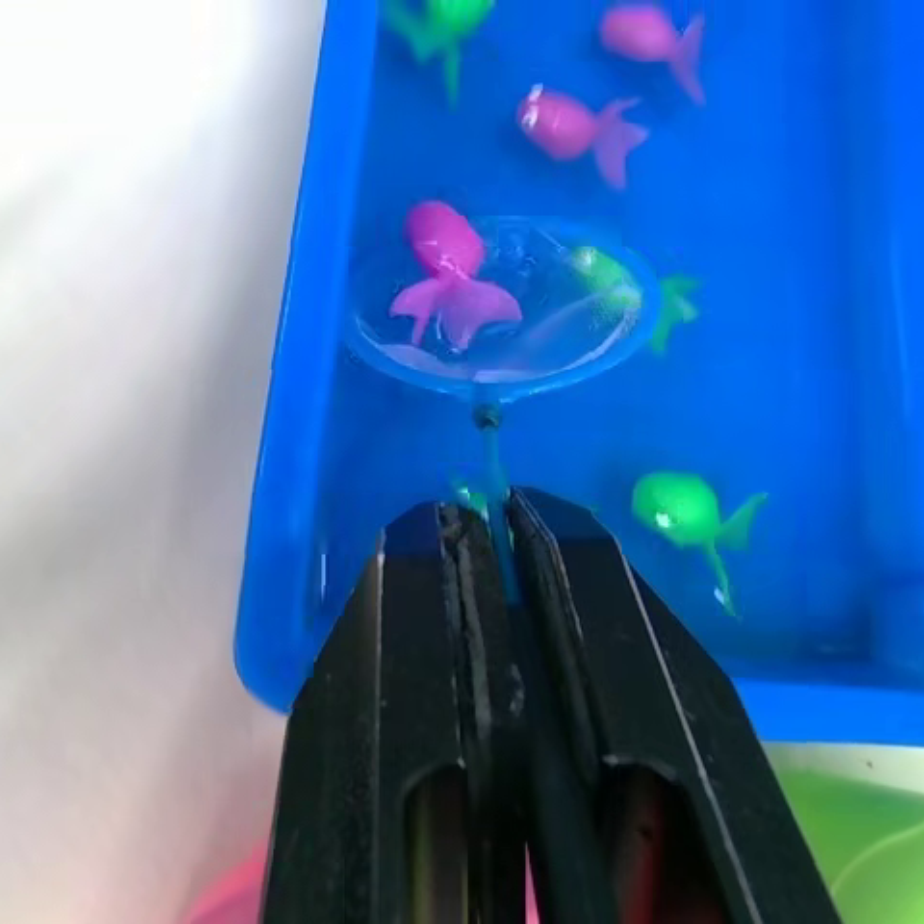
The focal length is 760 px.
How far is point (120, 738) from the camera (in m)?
0.18
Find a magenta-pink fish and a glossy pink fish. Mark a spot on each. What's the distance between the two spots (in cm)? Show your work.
Magenta-pink fish: at (636, 29), depth ≈ 21.3 cm
Glossy pink fish: at (447, 245), depth ≈ 17.7 cm
Gap in the image plane ≈ 9.1 cm
Depth gap = 21.3 - 17.7 = 3.6 cm
Straight-line distance = √(gap in the image plane² + depth gap²) = √(9.1² + 3.6²) = 9.8 cm
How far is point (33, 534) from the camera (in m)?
0.18
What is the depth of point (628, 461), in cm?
18.5
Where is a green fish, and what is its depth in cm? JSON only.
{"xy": [678, 505], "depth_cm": 17.6}
